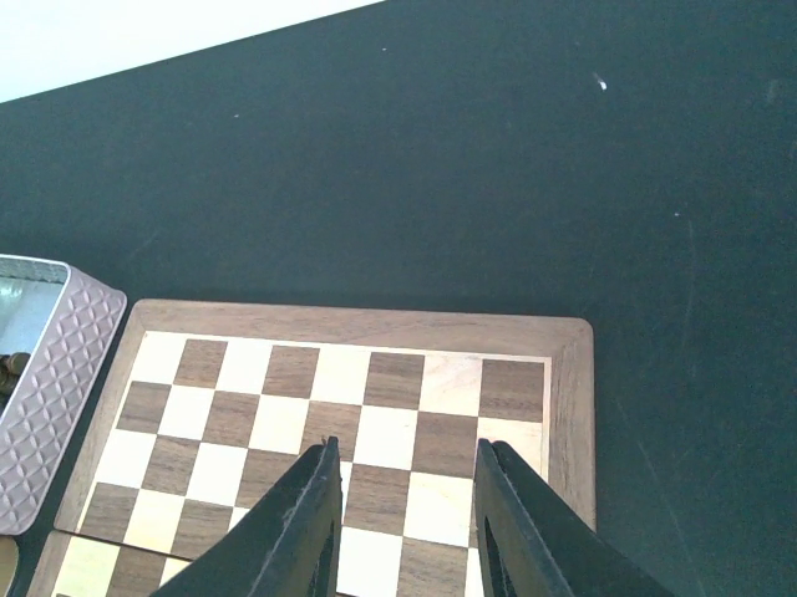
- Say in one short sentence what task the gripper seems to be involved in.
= The gripper seems to be reaching over an empty chessboard, perhaps to place or set up pieces.
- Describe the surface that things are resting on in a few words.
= A dark, lightly scuffed flat surface
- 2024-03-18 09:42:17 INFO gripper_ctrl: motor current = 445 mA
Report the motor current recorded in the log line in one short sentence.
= The recorded motor current is 445 mA.
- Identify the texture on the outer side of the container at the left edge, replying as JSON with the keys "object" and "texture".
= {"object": "container", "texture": "raised diamond pattern"}
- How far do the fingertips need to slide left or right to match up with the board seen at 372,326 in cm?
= 1.7 left
